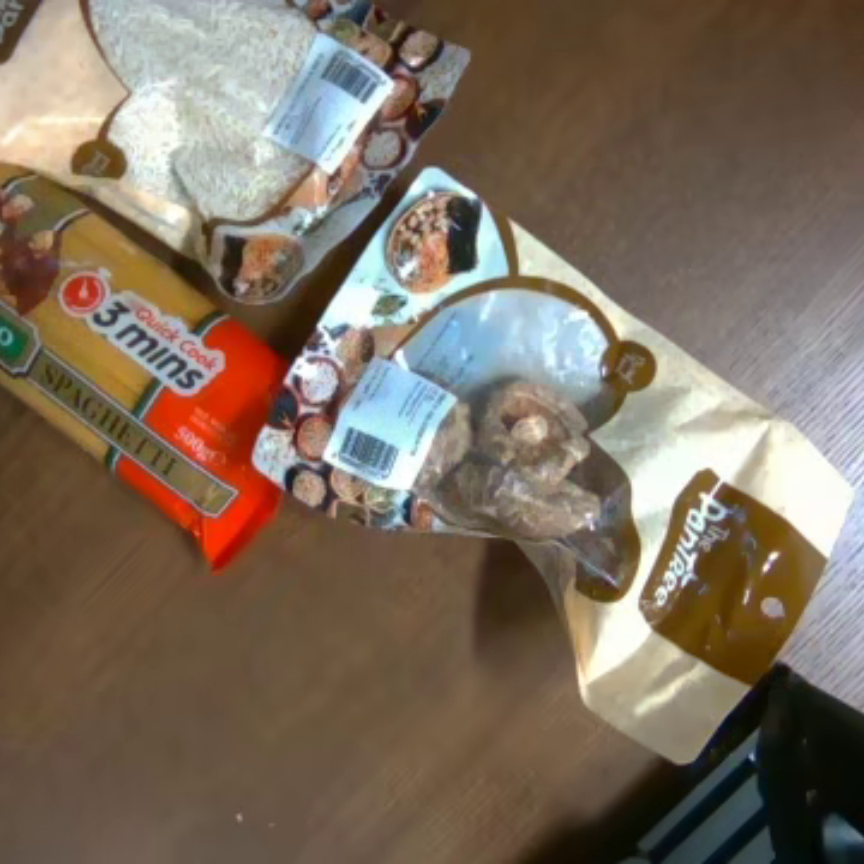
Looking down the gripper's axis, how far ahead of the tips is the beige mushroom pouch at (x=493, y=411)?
0.227 m.
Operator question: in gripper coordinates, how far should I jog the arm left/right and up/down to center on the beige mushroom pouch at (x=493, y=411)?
Right 0.047 m / down 0.056 m.
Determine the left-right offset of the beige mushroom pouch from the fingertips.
Right 0.047 m.
